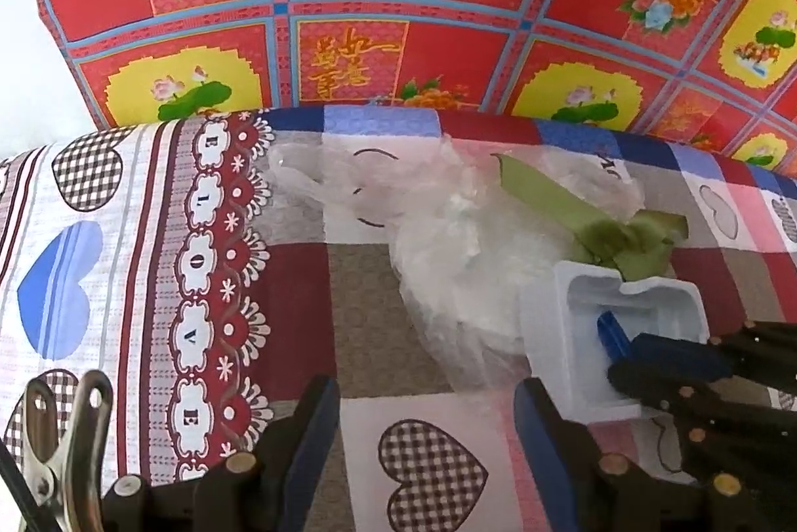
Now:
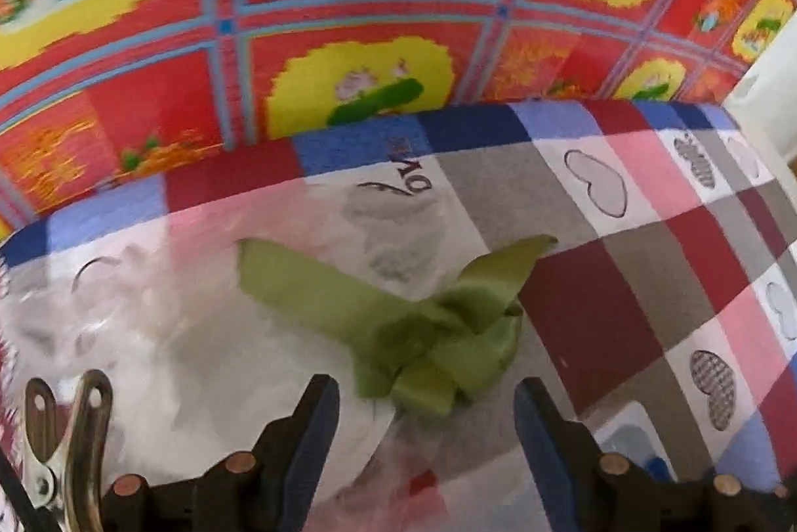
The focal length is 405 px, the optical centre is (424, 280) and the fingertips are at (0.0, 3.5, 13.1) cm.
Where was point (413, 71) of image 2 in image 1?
[616, 99]
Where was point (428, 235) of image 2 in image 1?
[619, 204]
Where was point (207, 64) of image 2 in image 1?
[503, 45]
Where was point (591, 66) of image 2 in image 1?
[723, 128]
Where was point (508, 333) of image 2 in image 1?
[661, 257]
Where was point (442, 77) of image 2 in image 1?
[631, 109]
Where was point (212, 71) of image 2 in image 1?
[502, 51]
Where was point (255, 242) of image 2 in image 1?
[523, 167]
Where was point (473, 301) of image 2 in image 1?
[645, 232]
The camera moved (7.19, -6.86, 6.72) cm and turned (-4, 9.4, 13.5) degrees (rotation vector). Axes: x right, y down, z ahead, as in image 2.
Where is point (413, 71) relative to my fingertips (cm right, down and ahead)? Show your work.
Match in image 1: (616, 99)
Lens distortion: too large to triangulate
Depth by eye ~ 20.3 cm
Right of the camera ~ -0.6 cm
Down from the camera ~ -11.6 cm
Offset = (right, down, depth) - fingertips = (-0.6, -11.6, 20.3) - (0.0, 3.5, 13.1) = (-0.6, -15.1, 7.2) cm
Would the fingertips close on that exact spot? no
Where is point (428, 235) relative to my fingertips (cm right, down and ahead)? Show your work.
Match in image 1: (619, 204)
Lens distortion: too large to triangulate
Depth by eye ~ 19.2 cm
Right of the camera = (x - centre x) * depth / focal length = (428 - 424) * 19.2 / 405 = 0.2 cm
Down from the camera = (y - centre y) * depth / focal length = (235 - 280) * 19.2 / 405 = -2.1 cm
Offset = (right, down, depth) - fingertips = (0.2, -2.1, 19.2) - (0.0, 3.5, 13.1) = (0.2, -5.6, 6.1) cm
Would the fingertips close on that exact spot? no
